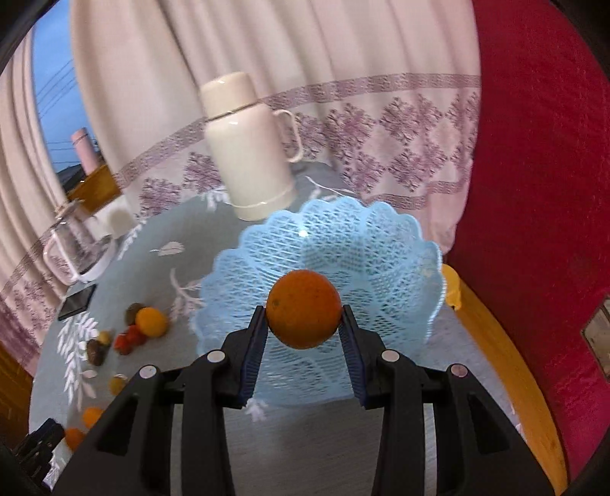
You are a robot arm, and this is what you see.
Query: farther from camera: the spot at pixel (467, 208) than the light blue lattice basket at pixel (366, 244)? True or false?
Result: True
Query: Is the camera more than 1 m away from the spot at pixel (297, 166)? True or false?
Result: False
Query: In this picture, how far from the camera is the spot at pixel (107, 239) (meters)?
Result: Depth: 0.476 m.
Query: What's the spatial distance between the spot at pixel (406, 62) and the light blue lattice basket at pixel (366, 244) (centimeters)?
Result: That's roughly 60.2 cm.
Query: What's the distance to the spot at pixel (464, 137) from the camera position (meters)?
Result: Its depth is about 0.644 m.
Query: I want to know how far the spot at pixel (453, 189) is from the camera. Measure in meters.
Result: Around 0.745 m.
